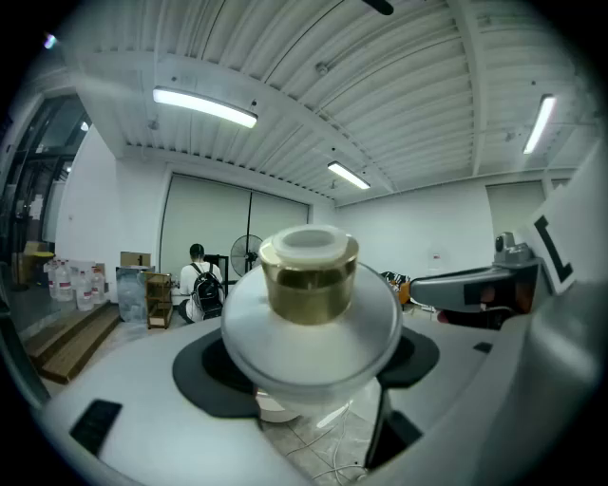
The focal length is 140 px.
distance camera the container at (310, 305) 0.06m
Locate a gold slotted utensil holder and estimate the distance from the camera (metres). I can't find the gold slotted utensil holder in this picture.
